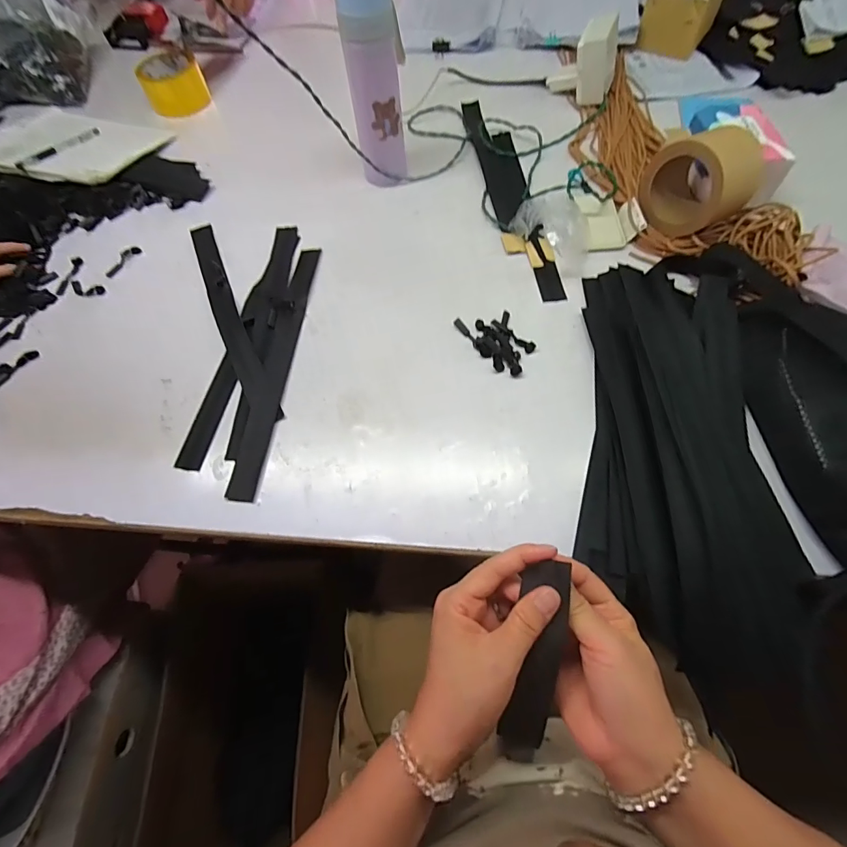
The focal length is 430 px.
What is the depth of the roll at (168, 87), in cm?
74.4
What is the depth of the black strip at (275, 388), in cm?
51.3
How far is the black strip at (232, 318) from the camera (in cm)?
54.5
